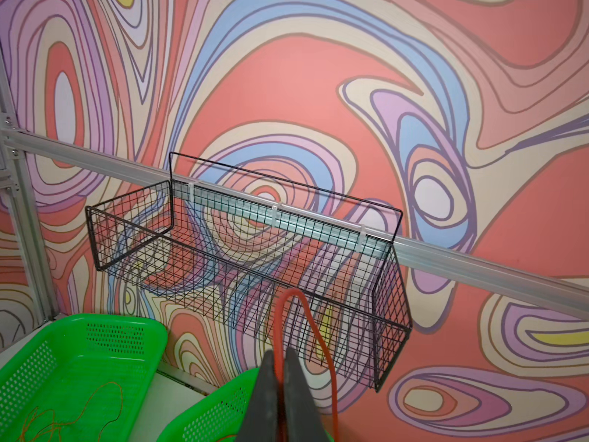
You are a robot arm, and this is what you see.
Q1. Is the distance from the camera to pixel (306,25) greater than the distance to pixel (435,411)? (Y/N)
A1. N

Q2. Is the gap between the camera and pixel (32,33) smaller than 300 millimeters? (Y/N)
A2. N

Q3. Determine whether pixel (320,150) is located at a distance greater than 920 millimeters from the camera. (Y/N)
A3. N

Q4. Would you say pixel (439,281) lies more than 200 millimeters from where the camera is? (Y/N)
A4. Y

Q5. Please tell me the depth of pixel (328,266) as seen from the camera. Use a full sentence.
A5. From the lens, pixel (328,266) is about 443 millimeters away.

